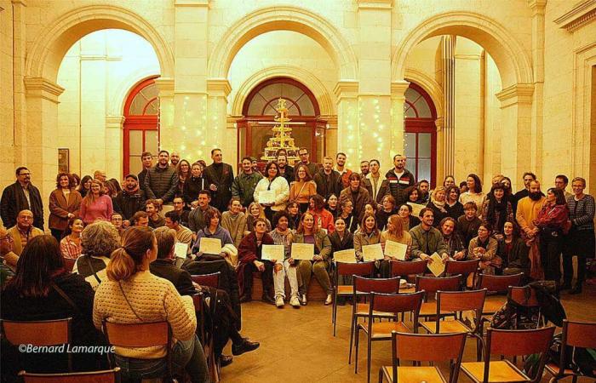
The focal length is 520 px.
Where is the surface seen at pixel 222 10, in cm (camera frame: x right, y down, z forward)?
(-150, -361, 1029)

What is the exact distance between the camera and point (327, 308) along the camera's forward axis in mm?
6648

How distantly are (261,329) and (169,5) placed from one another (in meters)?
7.27

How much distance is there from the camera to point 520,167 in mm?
10492

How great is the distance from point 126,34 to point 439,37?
9068mm

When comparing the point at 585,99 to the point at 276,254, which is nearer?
the point at 276,254

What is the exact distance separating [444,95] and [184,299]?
44.2 ft

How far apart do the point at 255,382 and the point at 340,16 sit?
808cm

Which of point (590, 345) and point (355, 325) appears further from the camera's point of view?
point (355, 325)

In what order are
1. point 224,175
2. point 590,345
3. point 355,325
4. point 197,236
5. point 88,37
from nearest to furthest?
1. point 590,345
2. point 355,325
3. point 197,236
4. point 224,175
5. point 88,37

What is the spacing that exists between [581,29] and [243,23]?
6.25m

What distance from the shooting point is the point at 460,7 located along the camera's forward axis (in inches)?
412

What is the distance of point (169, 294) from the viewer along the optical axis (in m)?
2.96

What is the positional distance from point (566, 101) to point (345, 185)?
454 cm

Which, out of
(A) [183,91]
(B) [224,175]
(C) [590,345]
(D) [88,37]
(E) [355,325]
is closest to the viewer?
(C) [590,345]

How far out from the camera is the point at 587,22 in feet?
29.3

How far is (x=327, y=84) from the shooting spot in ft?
49.9

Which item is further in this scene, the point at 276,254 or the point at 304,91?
the point at 304,91

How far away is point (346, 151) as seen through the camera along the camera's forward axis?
10.7 meters

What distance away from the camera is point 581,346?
3.33m

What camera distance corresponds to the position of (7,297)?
2.97 metres

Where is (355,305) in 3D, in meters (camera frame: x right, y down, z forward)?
(0.52, 1.04, 4.69)

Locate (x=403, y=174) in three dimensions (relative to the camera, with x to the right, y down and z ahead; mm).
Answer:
(1773, -280, 8703)
